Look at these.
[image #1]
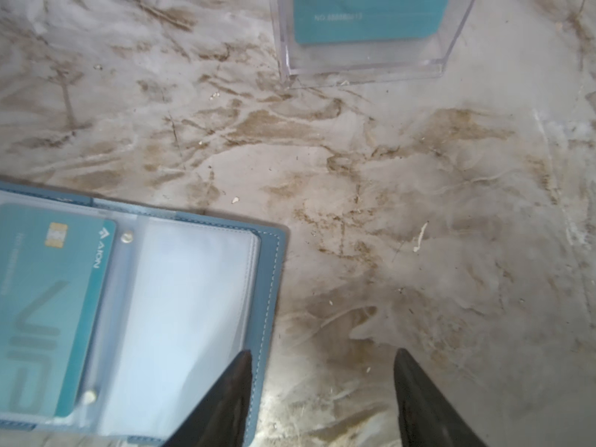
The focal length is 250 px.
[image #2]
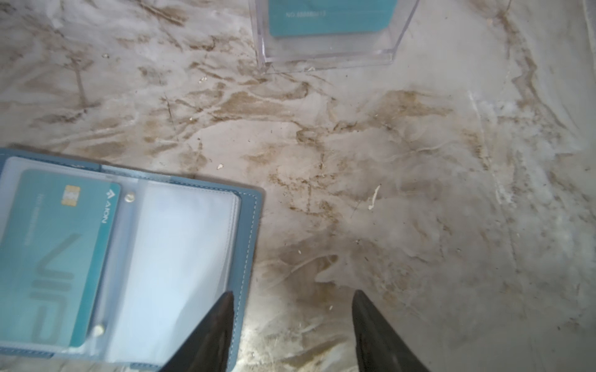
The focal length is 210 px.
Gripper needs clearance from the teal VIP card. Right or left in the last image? Right
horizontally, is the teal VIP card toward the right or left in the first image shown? Left
